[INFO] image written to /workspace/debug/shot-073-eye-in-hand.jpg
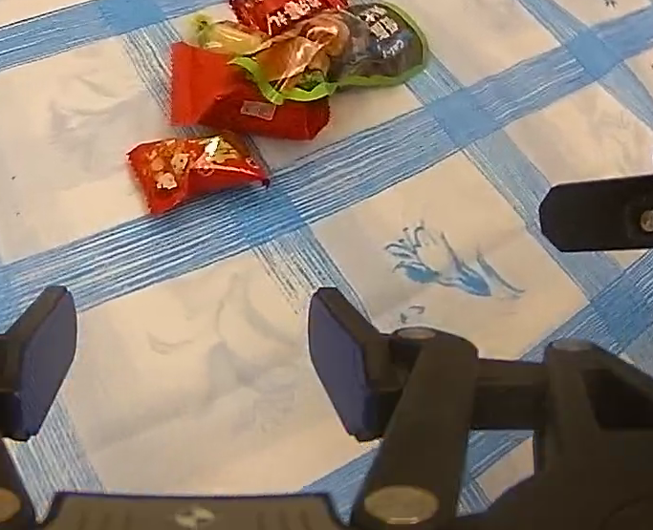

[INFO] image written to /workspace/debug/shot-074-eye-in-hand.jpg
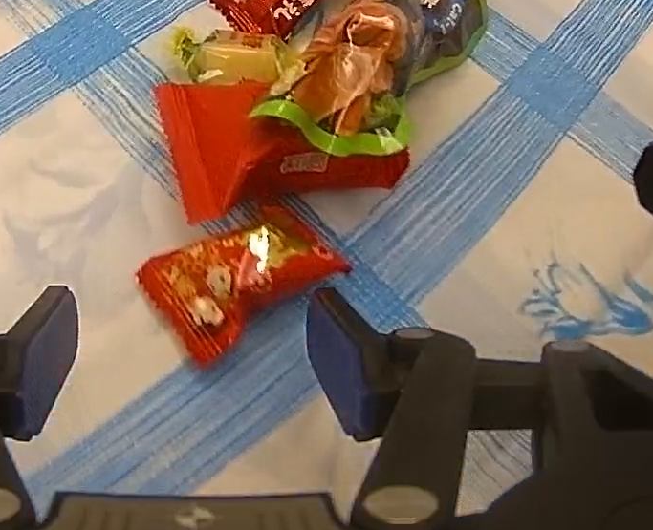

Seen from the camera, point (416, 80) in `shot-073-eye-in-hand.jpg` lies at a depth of 0.329 metres.
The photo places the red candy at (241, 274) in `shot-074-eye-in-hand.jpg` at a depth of 0.174 metres.
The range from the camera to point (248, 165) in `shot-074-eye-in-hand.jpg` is 0.179 metres.
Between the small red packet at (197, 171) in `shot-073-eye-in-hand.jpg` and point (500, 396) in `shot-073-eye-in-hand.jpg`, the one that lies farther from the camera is the small red packet at (197, 171) in `shot-073-eye-in-hand.jpg`.
